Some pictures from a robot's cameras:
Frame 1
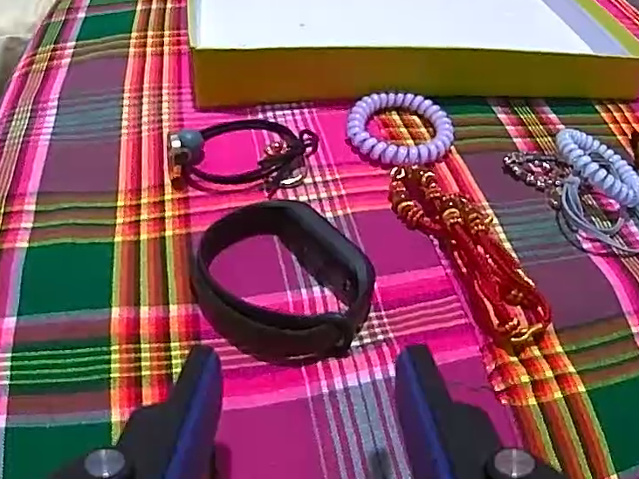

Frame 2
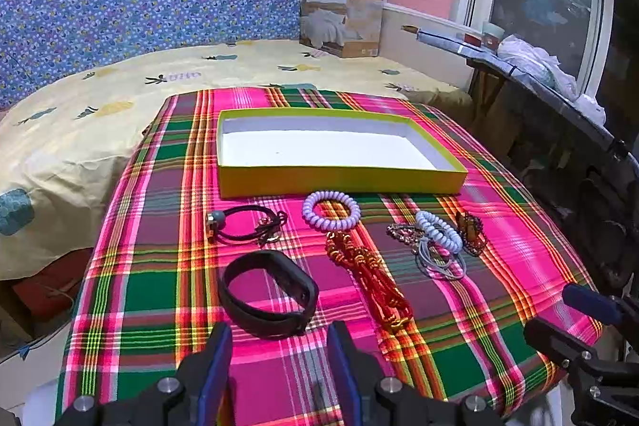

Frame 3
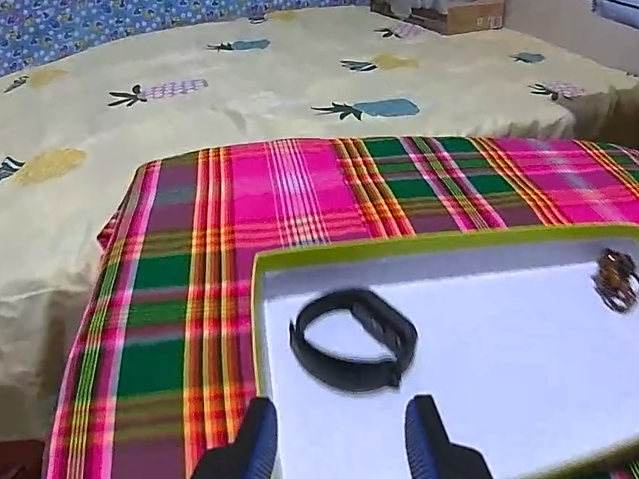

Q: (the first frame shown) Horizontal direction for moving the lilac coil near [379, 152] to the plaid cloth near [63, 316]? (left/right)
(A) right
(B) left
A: (B) left
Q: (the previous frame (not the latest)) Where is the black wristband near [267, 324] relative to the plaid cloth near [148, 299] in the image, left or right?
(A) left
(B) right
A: (B) right
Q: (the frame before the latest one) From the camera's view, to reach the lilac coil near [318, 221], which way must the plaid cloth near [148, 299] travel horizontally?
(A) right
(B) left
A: (A) right
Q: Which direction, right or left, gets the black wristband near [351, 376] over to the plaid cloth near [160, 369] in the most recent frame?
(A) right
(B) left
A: (B) left
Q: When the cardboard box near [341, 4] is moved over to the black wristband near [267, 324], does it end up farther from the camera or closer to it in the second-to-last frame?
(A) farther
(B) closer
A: (B) closer
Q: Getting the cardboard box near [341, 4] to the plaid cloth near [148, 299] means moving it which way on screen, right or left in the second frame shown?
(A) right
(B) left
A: (B) left
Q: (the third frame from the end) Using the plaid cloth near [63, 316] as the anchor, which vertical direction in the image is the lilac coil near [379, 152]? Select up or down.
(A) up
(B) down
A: (A) up
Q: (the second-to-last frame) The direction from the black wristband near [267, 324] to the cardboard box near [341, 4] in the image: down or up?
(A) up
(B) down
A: (A) up
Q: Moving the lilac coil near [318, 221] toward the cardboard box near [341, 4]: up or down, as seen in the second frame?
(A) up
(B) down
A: (A) up
